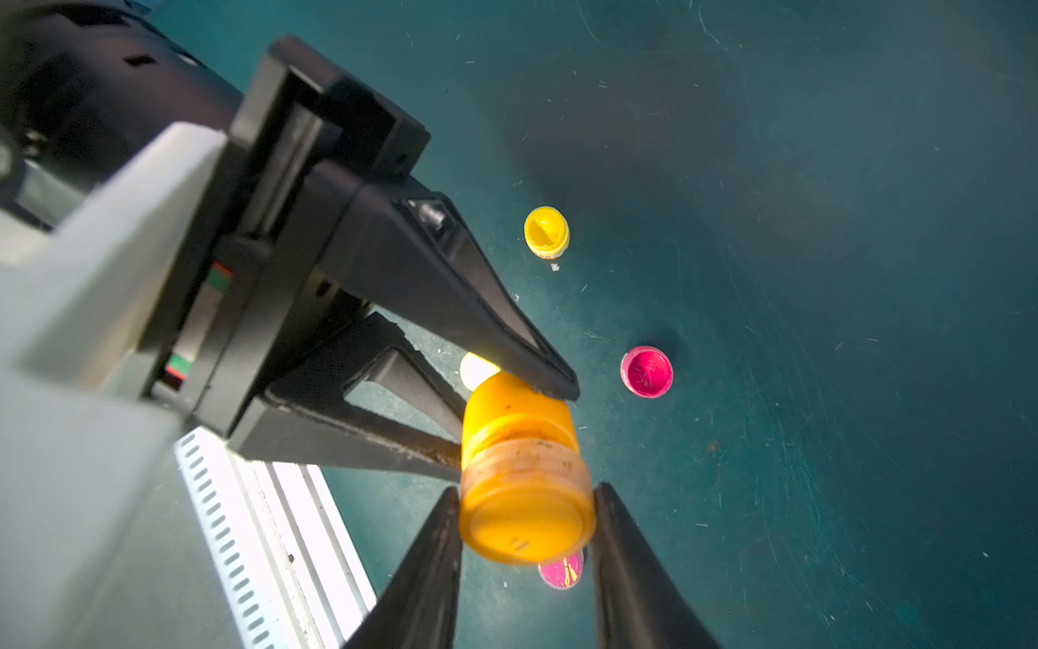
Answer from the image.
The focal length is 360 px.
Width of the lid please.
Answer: 0.032 metres.
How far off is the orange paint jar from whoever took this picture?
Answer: 0.108 metres.
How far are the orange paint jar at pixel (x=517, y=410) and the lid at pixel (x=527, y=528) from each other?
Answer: 0.029 metres.
